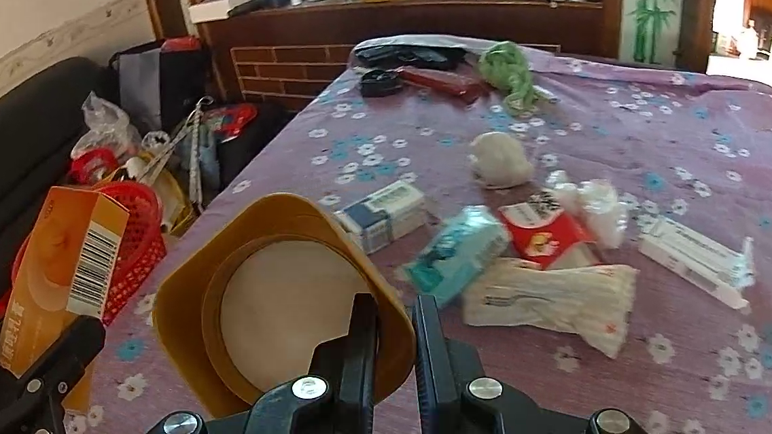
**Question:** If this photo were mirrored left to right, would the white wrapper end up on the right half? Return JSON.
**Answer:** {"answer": "no"}

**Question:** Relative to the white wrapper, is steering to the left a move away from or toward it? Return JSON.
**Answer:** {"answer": "away from"}

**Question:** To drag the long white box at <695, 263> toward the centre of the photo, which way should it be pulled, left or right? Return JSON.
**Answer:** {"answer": "left"}

